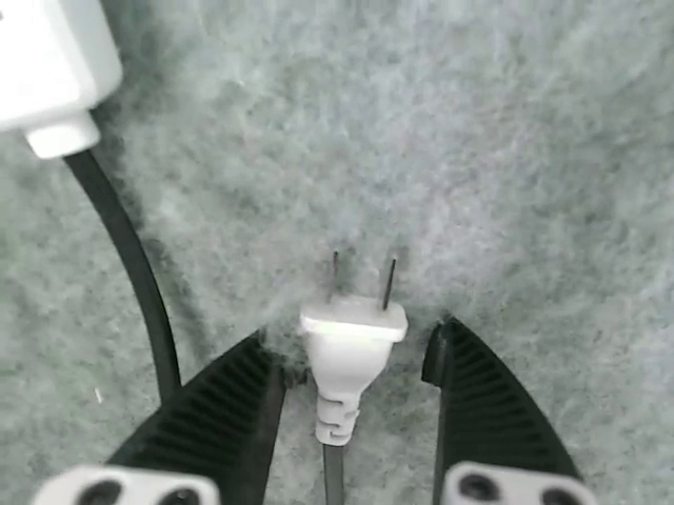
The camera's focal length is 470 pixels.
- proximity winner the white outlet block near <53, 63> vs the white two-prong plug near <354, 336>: The white outlet block
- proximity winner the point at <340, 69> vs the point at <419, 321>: The point at <340, 69>
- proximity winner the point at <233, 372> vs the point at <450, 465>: The point at <450, 465>
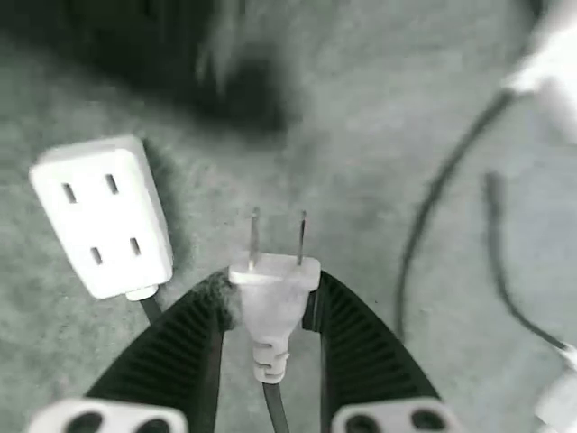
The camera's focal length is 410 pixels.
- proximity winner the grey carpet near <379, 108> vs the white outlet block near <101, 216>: The white outlet block
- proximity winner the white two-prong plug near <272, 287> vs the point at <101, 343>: The white two-prong plug near <272, 287>
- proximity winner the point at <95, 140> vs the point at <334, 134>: The point at <95, 140>
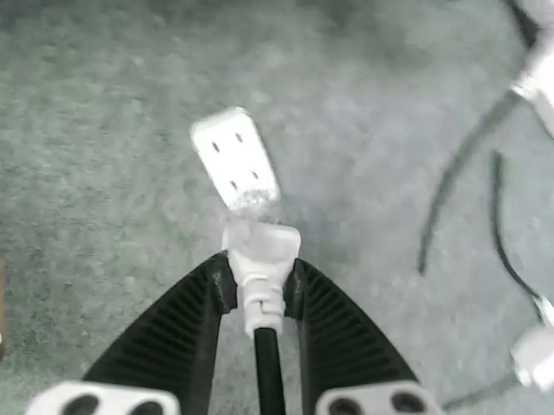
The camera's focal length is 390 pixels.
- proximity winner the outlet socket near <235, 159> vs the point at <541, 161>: The outlet socket near <235, 159>
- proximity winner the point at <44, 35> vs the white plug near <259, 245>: The white plug near <259, 245>
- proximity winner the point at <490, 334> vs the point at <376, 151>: The point at <376, 151>
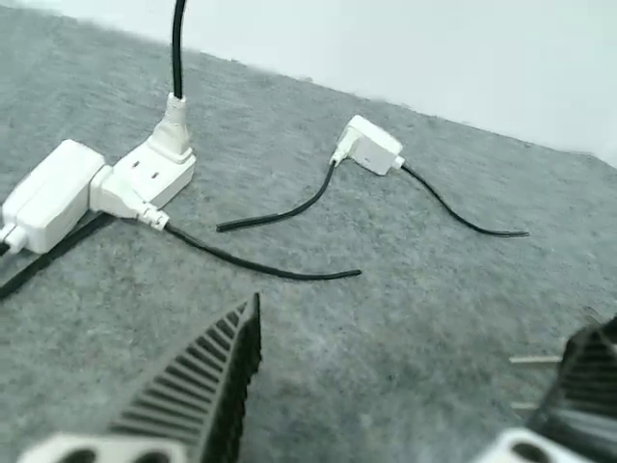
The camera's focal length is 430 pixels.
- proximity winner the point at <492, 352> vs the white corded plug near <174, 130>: The white corded plug near <174, 130>
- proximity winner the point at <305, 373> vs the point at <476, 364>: The point at <305, 373>
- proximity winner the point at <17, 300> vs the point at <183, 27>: The point at <17, 300>
